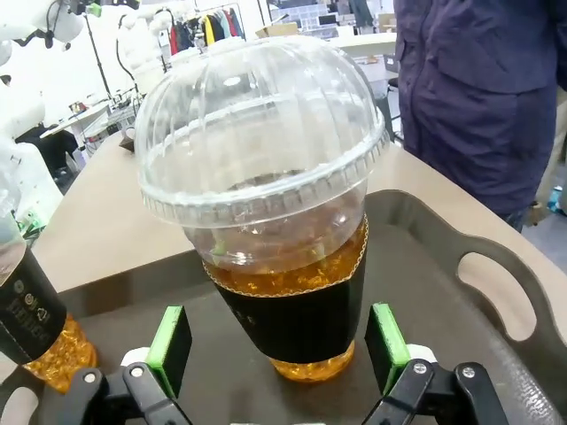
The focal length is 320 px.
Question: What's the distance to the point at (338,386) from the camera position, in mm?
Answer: 176mm

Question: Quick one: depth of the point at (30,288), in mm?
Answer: 156mm

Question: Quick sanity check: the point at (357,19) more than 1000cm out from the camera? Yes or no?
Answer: No

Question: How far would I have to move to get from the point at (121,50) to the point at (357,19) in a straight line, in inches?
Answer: 183.7in

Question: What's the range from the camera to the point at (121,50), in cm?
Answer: 202.5cm

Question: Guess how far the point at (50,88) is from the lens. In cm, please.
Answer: 194.7cm

